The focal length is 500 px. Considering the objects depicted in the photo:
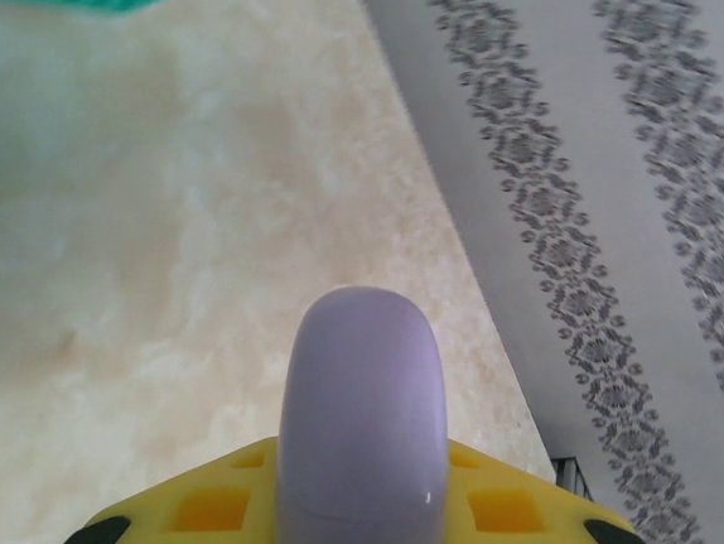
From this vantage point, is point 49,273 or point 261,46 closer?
point 49,273

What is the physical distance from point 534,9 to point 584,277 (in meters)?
0.270

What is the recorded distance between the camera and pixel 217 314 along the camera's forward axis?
206 mm

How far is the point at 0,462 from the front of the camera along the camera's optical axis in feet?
0.421

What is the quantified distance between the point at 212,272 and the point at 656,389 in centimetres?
52.1

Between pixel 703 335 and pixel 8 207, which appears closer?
pixel 8 207

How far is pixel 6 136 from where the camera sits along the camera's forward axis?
0.508 ft

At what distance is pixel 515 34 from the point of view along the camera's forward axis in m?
0.485

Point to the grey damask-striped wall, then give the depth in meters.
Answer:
(612, 230), 0.506 meters

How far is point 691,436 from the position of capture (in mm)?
539

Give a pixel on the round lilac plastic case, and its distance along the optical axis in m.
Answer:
(360, 419), 0.053 m

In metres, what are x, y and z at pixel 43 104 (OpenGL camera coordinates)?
(-0.110, 0.058, -0.168)

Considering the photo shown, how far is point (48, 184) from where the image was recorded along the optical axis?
0.531 feet

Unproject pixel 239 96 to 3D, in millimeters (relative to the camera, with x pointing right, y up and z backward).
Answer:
(-65, 92, -262)

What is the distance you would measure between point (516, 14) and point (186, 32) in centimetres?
35.7

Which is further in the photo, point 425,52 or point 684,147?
point 425,52

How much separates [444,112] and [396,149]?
146mm

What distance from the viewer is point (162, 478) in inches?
6.48

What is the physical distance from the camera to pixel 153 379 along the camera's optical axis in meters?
0.173
